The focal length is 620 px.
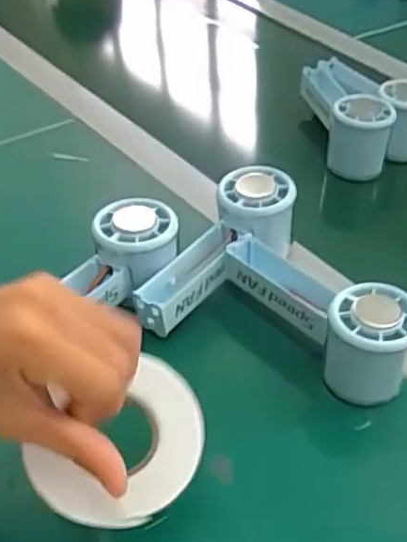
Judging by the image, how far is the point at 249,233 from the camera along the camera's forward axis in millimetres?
461

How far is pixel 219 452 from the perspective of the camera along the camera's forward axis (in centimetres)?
36.7

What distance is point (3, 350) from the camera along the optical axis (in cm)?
24.1

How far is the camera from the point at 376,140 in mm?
568

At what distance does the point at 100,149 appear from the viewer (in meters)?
0.621

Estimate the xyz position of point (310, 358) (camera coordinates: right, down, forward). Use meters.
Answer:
(0.074, 0.062, 0.415)

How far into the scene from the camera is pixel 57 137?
639 mm

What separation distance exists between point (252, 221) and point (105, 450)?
23.5cm

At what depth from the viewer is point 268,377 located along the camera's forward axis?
0.408 metres

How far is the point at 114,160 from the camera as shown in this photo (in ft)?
2.022

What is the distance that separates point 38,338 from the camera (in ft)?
0.791

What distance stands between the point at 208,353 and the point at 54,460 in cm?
16.6

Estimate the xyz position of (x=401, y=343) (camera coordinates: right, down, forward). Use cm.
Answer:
(11.6, 4.3, 34.8)

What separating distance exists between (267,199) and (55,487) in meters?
0.253

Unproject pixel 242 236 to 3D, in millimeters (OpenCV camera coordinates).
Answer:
(30, -22, 458)

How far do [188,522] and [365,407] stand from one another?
0.446 ft
